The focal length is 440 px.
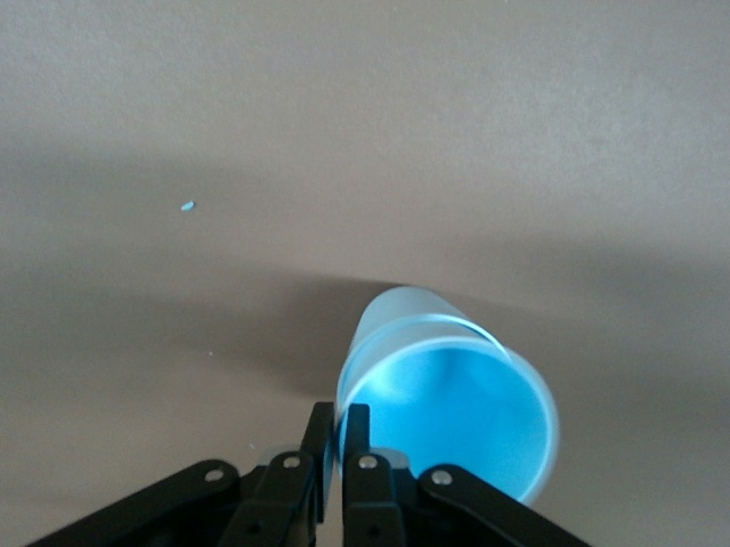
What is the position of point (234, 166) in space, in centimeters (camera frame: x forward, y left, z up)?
(23.5, 7.2, 6.0)

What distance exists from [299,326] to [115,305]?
0.107m

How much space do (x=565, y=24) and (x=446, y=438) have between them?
0.692ft

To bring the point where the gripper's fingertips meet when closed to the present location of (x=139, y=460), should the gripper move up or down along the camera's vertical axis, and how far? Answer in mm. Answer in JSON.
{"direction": "down", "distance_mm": 57}

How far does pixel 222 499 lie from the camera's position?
0.107 meters

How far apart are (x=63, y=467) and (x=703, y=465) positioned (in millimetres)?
428

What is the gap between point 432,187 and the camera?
242 mm

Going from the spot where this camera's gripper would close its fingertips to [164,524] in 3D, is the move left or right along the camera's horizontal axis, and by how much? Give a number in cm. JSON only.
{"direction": "left", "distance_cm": 3.4}

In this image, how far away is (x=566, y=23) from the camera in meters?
0.221

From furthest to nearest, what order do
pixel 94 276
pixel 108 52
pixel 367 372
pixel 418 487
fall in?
pixel 94 276 > pixel 108 52 > pixel 367 372 > pixel 418 487

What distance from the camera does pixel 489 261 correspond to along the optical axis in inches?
10.02

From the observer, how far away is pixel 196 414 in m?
0.277

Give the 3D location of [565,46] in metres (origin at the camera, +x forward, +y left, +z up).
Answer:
(0.224, -0.101, 0.119)

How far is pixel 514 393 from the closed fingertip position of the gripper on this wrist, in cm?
7.3

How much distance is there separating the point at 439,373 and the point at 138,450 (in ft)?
0.665

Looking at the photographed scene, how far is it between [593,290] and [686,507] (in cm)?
18.6

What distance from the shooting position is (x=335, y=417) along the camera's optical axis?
151 mm

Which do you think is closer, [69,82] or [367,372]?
[367,372]

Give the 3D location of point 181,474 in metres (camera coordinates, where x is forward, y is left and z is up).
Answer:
(0.111, 0.047, -0.050)

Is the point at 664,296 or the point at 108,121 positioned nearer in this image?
the point at 108,121

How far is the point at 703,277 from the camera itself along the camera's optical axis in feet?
0.860

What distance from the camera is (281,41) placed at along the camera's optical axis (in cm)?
21.9

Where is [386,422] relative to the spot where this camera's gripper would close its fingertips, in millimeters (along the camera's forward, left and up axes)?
(49, -19, -7)

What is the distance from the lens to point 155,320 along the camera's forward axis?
0.258 meters

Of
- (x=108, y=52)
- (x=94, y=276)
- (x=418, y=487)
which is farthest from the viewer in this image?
(x=94, y=276)

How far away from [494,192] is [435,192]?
0.033 metres

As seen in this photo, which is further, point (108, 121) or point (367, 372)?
point (108, 121)
